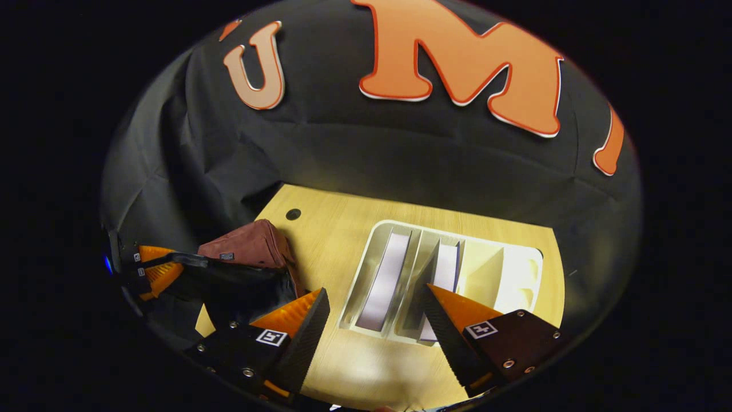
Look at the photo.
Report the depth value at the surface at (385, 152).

39.7 centimeters

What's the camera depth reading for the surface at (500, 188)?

37.0 centimeters

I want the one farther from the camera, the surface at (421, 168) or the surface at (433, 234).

the surface at (421, 168)

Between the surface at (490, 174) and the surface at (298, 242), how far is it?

54.8 centimeters

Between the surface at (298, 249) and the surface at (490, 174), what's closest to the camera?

the surface at (490, 174)

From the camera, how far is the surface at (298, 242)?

51.2 centimeters

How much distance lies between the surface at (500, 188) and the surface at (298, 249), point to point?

57.5 centimeters

